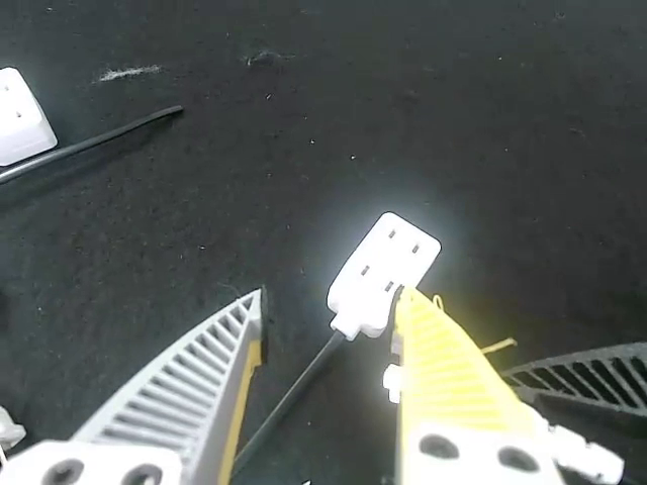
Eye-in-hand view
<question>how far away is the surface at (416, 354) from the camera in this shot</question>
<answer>9.9cm.</answer>
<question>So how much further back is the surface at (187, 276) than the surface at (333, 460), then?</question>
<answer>3.3cm.</answer>
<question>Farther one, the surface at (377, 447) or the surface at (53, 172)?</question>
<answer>The surface at (53, 172).</answer>
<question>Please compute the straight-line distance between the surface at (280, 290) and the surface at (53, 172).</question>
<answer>13.1cm.</answer>
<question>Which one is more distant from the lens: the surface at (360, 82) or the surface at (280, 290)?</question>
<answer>The surface at (360, 82).</answer>
